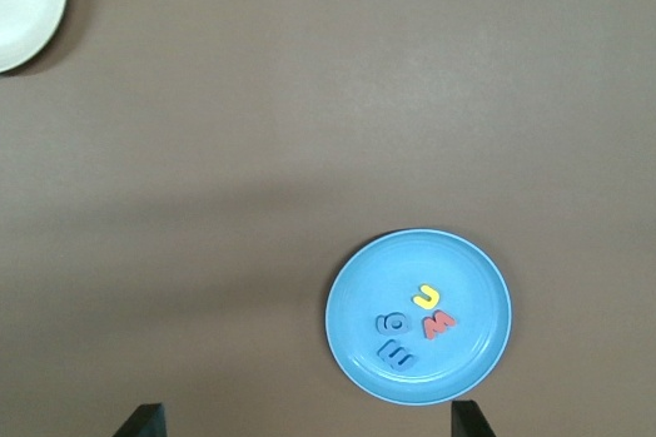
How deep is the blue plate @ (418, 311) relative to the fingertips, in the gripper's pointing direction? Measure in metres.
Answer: 0.364
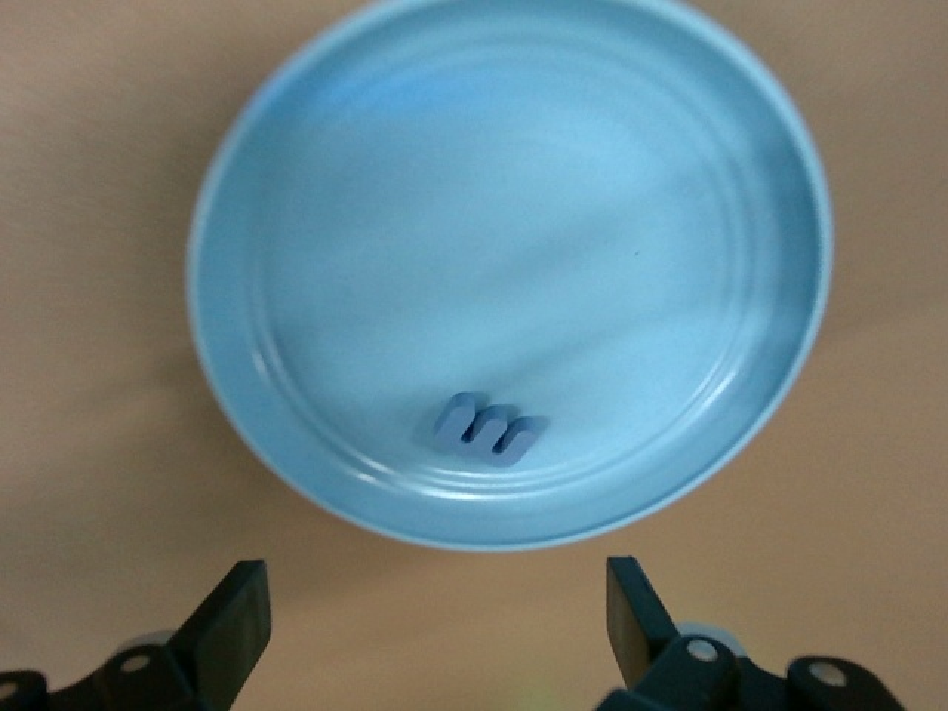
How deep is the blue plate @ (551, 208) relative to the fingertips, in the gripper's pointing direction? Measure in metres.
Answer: 0.030
